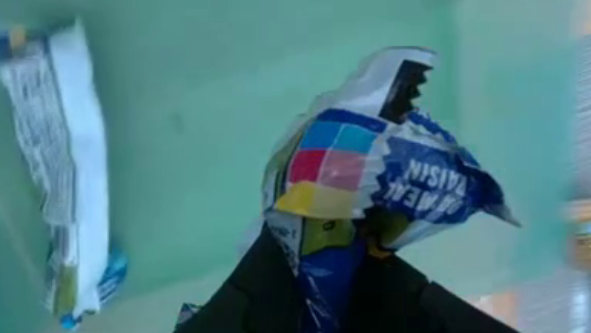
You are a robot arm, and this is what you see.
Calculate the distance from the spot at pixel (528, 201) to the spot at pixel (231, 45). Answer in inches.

8.2 inches.

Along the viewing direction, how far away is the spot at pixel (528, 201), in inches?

12.4 inches.

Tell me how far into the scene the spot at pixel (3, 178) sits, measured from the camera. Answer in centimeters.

22.7 centimeters.

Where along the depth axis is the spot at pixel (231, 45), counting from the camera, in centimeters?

22.8 centimeters.

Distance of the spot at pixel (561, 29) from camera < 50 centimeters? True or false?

True.

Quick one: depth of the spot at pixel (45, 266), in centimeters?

25.1 centimeters.

